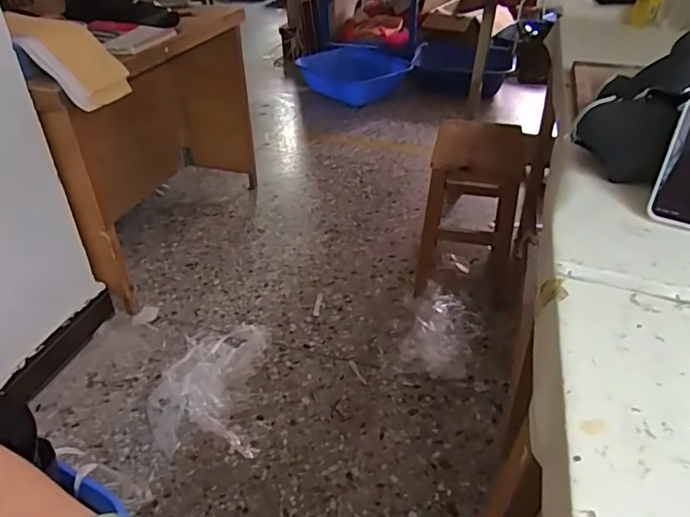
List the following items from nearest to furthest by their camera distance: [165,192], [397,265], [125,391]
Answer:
[125,391]
[397,265]
[165,192]

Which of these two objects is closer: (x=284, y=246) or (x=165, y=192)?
(x=284, y=246)

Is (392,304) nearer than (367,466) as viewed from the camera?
No

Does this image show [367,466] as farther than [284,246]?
No

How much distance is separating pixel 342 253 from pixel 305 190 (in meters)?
0.48

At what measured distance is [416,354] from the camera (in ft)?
4.72

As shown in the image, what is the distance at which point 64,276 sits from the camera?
1.38 meters

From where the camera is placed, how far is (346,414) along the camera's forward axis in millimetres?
1294

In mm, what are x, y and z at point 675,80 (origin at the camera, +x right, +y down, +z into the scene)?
(518, -279, 830)

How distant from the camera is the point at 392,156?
2.52m

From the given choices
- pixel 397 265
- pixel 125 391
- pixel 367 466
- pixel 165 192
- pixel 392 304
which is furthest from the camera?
pixel 165 192

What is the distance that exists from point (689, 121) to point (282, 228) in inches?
59.22

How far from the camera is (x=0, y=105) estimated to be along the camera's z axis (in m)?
1.19

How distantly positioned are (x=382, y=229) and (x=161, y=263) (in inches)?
32.02

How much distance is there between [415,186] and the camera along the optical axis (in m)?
2.21

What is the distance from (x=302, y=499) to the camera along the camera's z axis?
43.92 inches

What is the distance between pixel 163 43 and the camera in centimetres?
146.2

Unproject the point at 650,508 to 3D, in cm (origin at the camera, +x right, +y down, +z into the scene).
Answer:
(21.5, 17.6, 36.9)

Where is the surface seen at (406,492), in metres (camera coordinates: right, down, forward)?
(0.133, 0.504, 1.126)

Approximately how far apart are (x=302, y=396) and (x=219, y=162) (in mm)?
1280

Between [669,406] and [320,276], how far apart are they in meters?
1.37

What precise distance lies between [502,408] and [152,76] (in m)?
1.69

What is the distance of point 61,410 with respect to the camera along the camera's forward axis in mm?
1296
